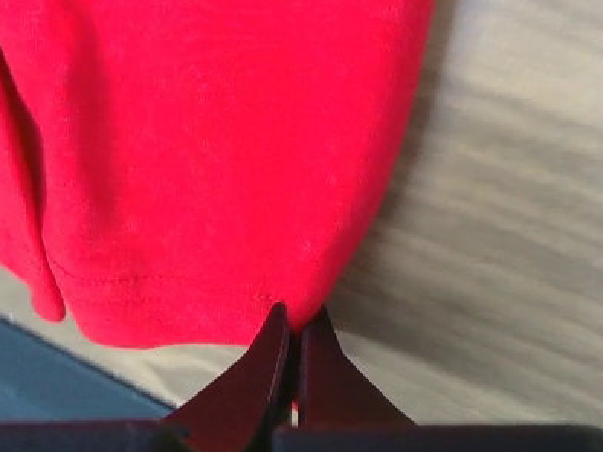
What's the straight distance from the red cloth near [185, 98] over to the surface at [557, 326]? In inches, please. Number only.
Answer:
3.6
What's the straight distance from the surface at [220, 214] over to the surface at [225, 231]? In inches, please. Number only.
Answer:
0.2
What's the straight distance from the surface at [452, 287] over to the surface at [550, 2]? In inches, please. Number only.
Answer:
2.4
What's the straight distance from the surface at [209, 338] over to the surface at [510, 51]? In inches, please. Number only.
Answer:
4.2
Give me the depth of the red cloth near [185, 98]. In inches, please. Number only.
Answer:
5.0
Camera distance of the surface at [452, 287]? In inches, please. Number only.
Answer:
5.1
At what distance from the camera does the surface at [225, 231] appear? In inches, please. Number only.
Answer:
5.6
I'd like the distance from the camera to the surface at [220, 214]. In inches, please. Number only.
Answer:
5.5
